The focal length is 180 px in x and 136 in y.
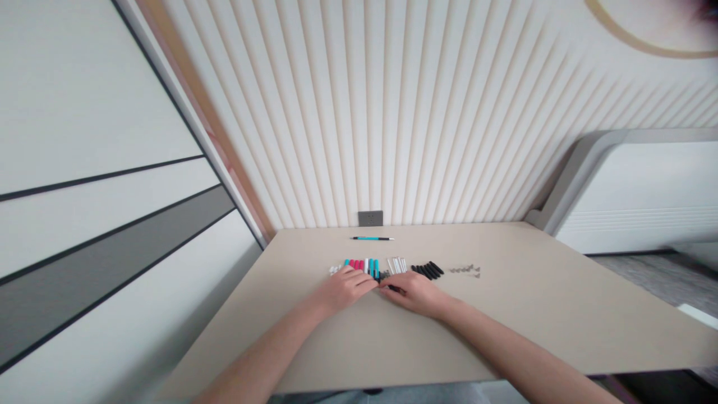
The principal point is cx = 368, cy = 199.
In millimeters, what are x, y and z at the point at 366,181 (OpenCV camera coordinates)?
(-5, -72, 550)

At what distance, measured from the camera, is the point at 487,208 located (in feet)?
2.14

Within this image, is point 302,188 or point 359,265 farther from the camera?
point 302,188

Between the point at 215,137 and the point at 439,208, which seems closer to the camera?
the point at 215,137

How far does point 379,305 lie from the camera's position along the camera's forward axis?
36.1 cm

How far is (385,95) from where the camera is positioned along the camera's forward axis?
16.11 inches

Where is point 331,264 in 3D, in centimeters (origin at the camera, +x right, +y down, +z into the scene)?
(-9.8, 23.4, 47.7)

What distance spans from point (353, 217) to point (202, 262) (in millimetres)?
468

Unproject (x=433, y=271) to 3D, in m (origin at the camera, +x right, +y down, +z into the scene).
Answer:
(0.164, 0.244, 0.448)

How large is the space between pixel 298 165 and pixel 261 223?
0.33 metres

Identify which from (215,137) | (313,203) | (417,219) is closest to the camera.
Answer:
(215,137)

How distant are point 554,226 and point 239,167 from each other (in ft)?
3.44

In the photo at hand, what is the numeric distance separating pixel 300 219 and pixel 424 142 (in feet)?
1.71

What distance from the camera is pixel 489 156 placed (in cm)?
52.5

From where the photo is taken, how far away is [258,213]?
24.25 inches

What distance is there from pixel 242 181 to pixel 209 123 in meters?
0.20

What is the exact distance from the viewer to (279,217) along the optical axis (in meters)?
0.63

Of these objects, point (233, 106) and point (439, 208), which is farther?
point (439, 208)

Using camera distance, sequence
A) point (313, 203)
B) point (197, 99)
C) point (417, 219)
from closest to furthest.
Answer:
point (197, 99)
point (313, 203)
point (417, 219)

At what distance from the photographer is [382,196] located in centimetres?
58.7

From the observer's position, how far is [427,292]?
0.33m

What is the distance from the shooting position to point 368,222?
65.1 centimetres

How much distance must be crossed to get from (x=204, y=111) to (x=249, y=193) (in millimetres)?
283
